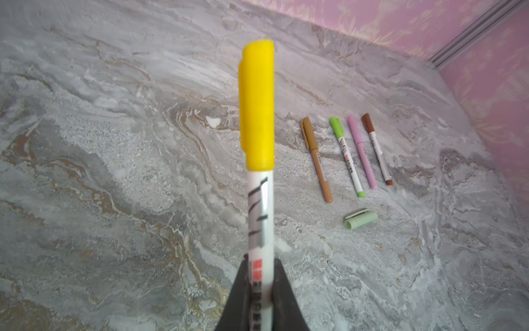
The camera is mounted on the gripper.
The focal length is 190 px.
Which way must the yellow cap at (256, 66) move to reach the white pen at (366, 119), left or right? -> right
What should the robot do to move the white pen at (366, 119) to where the tan pen at (307, 131) is? Give the distances along the camera's left/right, up/down and forward/back. -> left 13.5 cm, then down 3.4 cm, then back 6.6 cm
Thinking about the yellow cap at (256, 66), would the tan pen at (307, 131) need to go farther away from the camera or closer to the camera to end up in the same spot? -> closer
width of the yellow cap at (256, 66) less than 3 cm? -> yes
Judging by depth from the camera, is the lime-capped pen at (335, 122) closer or farther than the yellow cap at (256, 66)? -> farther
